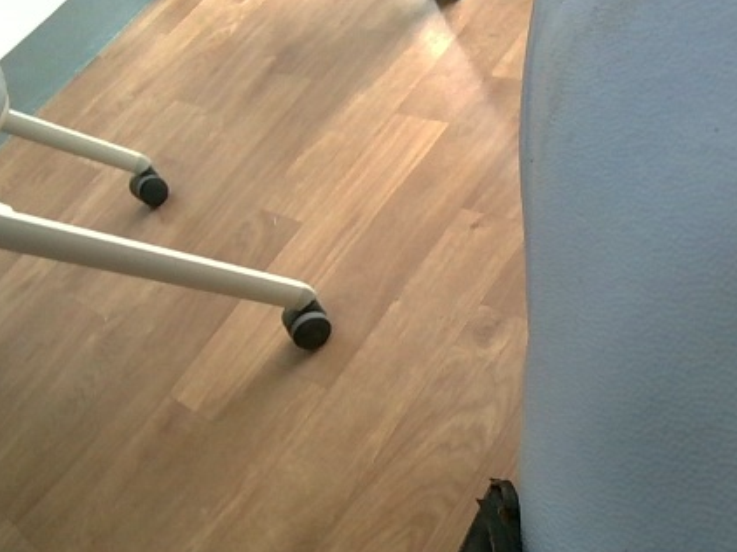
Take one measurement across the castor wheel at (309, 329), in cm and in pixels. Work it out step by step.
True size: about 5.1 cm
Edges: (300, 309), (318, 347)
Size in the image = sqrt((318 - 300)^2 + (347 - 309)^2) = 42 px
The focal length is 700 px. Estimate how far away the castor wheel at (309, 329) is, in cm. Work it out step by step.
Depth = focal length * true size / size in the image = 700 * 5.1 / 42 = 85.0 cm
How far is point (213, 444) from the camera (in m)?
0.833
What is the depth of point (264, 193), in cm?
105.4
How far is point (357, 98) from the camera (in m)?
1.102
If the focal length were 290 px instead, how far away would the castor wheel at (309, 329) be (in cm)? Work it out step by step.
Depth = focal length * true size / size in the image = 290 * 5.1 / 42 = 35.2 cm
